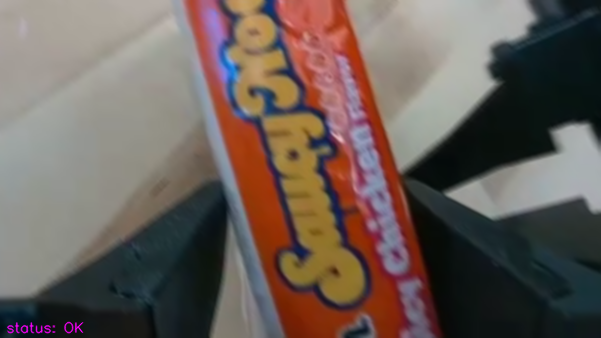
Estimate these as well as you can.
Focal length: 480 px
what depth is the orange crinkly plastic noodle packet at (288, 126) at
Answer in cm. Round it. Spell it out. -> eight centimetres
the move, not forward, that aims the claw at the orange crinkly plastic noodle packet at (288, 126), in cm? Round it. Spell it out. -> one centimetre left, then three centimetres up
